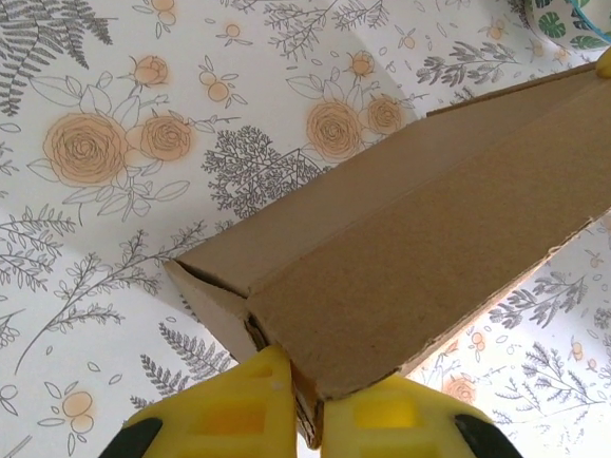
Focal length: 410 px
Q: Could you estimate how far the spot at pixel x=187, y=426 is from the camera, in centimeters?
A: about 6.4 cm
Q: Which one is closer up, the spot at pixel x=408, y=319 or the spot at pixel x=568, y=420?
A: the spot at pixel x=408, y=319
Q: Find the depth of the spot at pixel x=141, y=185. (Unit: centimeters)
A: about 22.3 cm
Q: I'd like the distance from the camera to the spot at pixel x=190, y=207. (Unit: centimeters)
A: about 23.1 cm
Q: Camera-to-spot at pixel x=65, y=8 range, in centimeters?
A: about 21.9 cm
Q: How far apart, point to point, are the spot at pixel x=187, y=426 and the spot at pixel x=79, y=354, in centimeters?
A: about 17.1 cm
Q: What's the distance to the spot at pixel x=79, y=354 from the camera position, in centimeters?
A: about 20.3 cm
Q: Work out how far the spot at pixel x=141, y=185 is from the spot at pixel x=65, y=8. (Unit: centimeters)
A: about 10.5 cm
